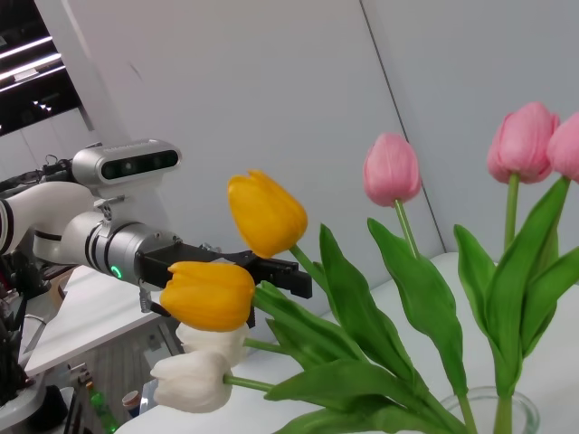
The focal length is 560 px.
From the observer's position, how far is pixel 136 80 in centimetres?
64.9
